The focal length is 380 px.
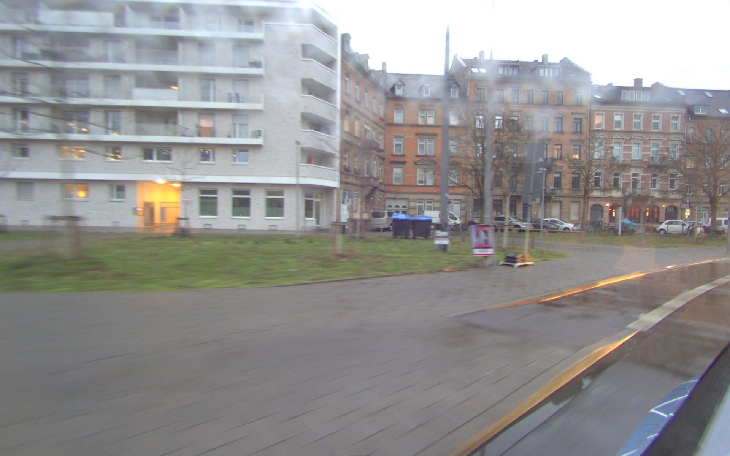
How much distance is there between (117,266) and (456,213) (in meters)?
38.8

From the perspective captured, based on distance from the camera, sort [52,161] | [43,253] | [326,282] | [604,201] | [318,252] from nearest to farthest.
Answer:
[326,282] < [43,253] < [318,252] < [52,161] < [604,201]

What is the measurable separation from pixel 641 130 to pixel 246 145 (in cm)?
4916

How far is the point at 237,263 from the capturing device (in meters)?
10.1

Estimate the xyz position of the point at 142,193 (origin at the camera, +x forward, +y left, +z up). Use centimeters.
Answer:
(3212, 1854, 245)

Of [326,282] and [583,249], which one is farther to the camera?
[583,249]

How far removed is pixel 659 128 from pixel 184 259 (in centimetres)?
5924

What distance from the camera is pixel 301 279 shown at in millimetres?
7589

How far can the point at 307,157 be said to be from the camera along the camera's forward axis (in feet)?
121

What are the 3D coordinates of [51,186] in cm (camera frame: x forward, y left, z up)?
(3109, 2540, 294)

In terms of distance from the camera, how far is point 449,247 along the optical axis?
1633 cm

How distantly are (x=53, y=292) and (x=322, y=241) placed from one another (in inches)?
517

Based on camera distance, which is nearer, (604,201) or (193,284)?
(193,284)

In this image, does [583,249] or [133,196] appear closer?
[583,249]

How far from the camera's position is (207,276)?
804 centimetres

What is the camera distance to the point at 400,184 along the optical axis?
46963 mm

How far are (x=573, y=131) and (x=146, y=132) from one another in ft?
158

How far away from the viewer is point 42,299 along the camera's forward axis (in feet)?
17.6

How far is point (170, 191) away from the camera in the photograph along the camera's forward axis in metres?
37.3

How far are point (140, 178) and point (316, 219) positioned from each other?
15.1 m

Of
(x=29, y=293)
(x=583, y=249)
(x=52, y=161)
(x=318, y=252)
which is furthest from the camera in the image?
(x=52, y=161)

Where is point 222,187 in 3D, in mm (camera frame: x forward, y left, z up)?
(31631, 11515, 2882)

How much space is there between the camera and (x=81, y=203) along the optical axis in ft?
102
